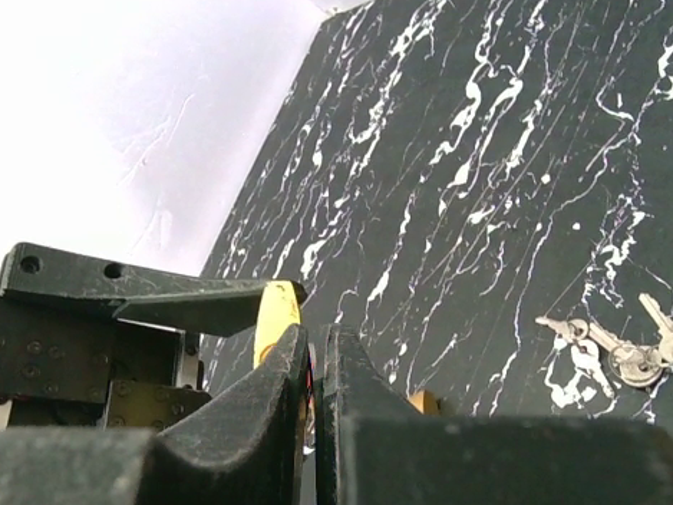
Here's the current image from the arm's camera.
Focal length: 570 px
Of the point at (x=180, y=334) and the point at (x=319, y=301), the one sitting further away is the point at (x=319, y=301).
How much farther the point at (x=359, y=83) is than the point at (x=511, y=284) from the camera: 295 millimetres.
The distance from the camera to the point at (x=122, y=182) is 742 millimetres.
